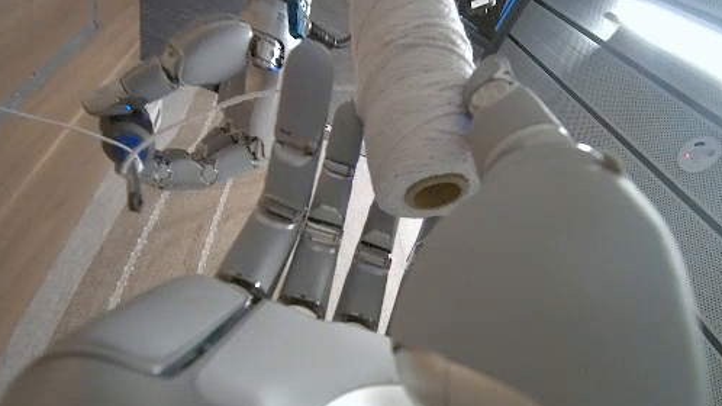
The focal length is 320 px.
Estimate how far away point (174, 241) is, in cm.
62.4
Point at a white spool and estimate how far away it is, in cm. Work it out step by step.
Position in the image: (412, 48)
Endpoints: (355, 98), (461, 90)
Apparent size = √((461 − 355)² + (98 − 90)²) = 106 px
Actual size ≈ 4.1 cm
Depth = focal length × actual size / apparent size = 320 × 4.1 / 106 = 12.4 cm
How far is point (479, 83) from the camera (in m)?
0.11
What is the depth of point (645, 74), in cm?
119.9
